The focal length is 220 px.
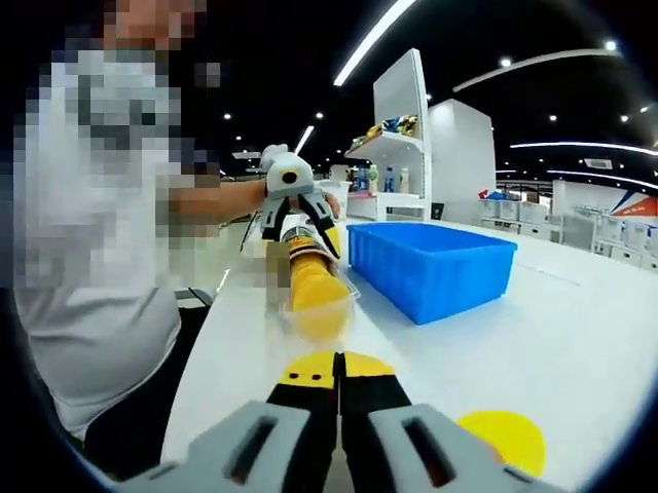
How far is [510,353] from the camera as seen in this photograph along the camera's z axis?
12.6 centimetres

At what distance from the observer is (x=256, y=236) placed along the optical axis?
0.714 m

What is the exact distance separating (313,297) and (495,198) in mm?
2849

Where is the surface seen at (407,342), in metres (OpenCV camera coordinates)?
(0.058, 0.081, 0.168)

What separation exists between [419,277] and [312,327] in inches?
4.03

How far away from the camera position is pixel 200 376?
11.3 centimetres

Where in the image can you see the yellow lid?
[502, 442]

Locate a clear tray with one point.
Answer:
[350, 299]

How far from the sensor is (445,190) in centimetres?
267.8

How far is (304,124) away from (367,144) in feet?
12.215

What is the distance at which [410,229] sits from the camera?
0.406m

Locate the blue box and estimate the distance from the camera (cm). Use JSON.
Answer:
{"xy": [432, 270], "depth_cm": 17.4}

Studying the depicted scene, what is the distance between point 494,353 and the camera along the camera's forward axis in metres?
0.132

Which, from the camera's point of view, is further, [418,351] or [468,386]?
[418,351]

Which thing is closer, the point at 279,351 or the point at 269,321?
the point at 279,351

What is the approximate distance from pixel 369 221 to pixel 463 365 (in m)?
1.139

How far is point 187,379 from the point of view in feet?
0.345

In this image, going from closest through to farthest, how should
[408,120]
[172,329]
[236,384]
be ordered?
1. [236,384]
2. [172,329]
3. [408,120]

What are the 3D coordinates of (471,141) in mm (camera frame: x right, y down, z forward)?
(1923, -1562, 2471)

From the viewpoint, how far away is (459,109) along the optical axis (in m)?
2.322
